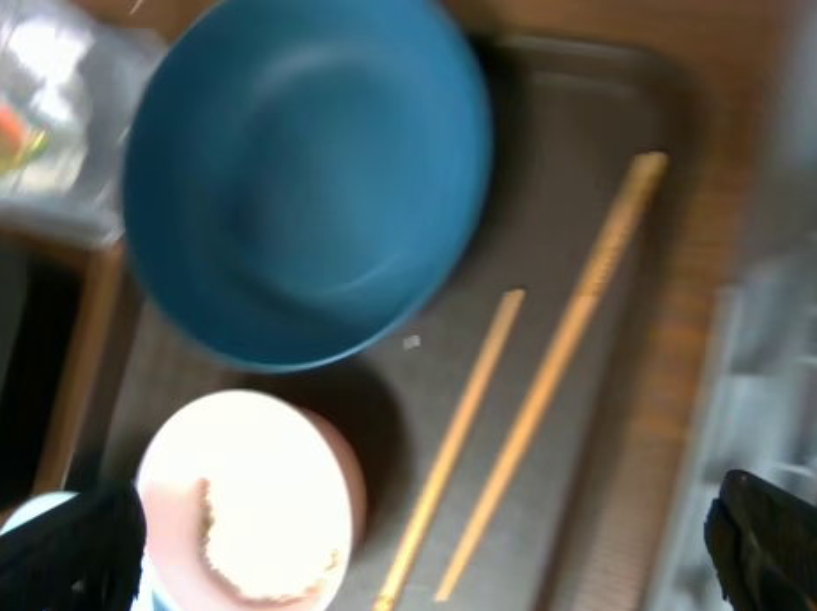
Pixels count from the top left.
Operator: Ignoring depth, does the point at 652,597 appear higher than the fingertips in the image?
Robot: no
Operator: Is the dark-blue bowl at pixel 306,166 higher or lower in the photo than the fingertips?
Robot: higher
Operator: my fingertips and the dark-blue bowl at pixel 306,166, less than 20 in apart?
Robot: yes
